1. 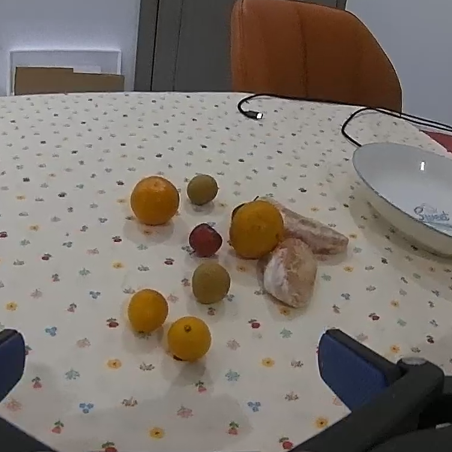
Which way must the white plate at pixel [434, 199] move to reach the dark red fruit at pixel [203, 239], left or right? left
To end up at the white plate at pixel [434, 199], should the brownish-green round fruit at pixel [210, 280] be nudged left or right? right
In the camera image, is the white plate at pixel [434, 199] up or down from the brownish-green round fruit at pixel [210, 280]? up
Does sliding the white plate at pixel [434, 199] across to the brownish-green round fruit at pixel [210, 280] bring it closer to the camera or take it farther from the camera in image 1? closer
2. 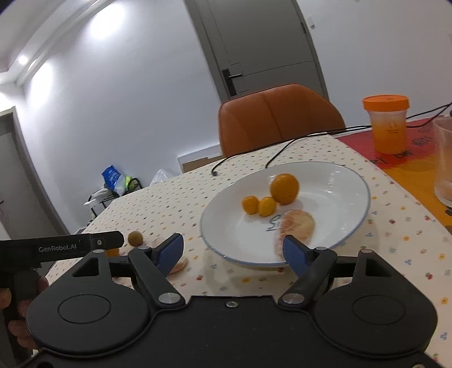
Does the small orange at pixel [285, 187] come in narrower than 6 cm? yes
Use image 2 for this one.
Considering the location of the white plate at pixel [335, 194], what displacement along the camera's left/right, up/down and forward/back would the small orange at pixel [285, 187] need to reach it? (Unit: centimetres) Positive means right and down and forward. (6.6, 1.0, -1.5)
